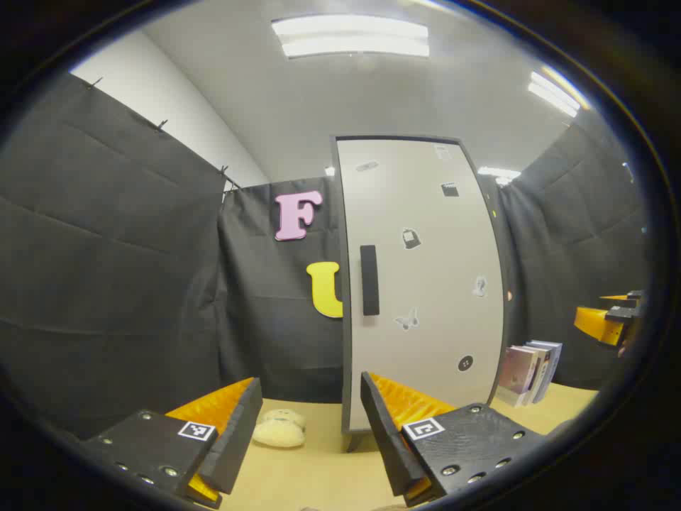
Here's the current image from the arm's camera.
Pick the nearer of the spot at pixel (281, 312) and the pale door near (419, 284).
the pale door near (419, 284)
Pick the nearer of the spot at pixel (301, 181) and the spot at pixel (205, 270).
the spot at pixel (205, 270)
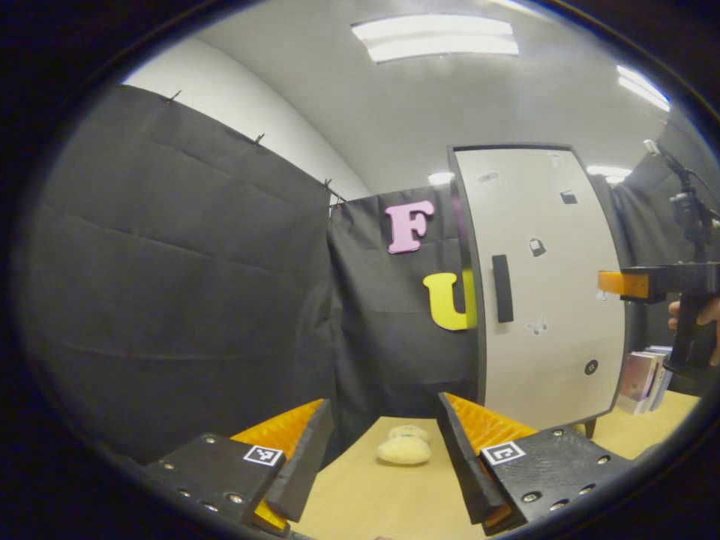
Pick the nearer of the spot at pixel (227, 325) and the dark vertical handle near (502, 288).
the dark vertical handle near (502, 288)
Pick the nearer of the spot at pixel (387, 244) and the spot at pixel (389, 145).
the spot at pixel (387, 244)
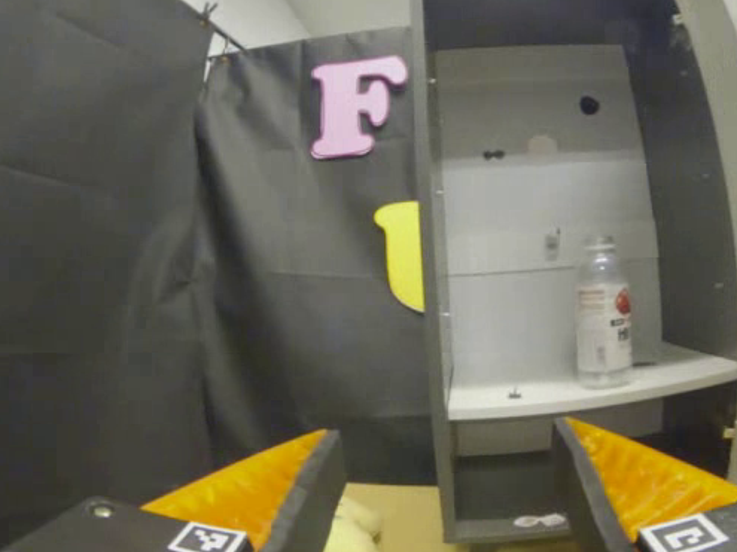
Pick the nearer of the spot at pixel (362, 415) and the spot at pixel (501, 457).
the spot at pixel (501, 457)
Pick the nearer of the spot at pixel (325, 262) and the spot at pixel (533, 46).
the spot at pixel (533, 46)
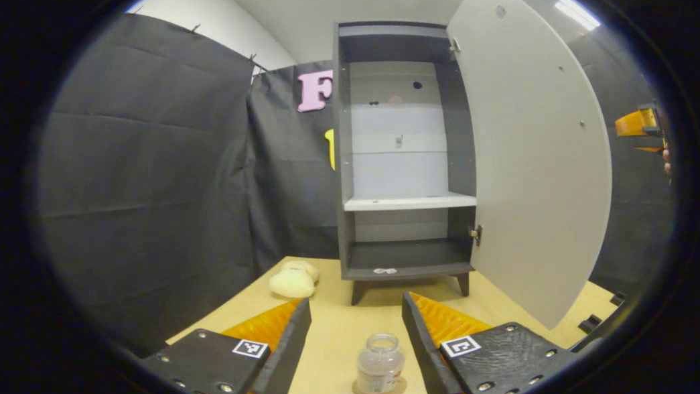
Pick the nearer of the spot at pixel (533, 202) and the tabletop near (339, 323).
the spot at pixel (533, 202)
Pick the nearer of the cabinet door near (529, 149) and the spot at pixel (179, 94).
the cabinet door near (529, 149)
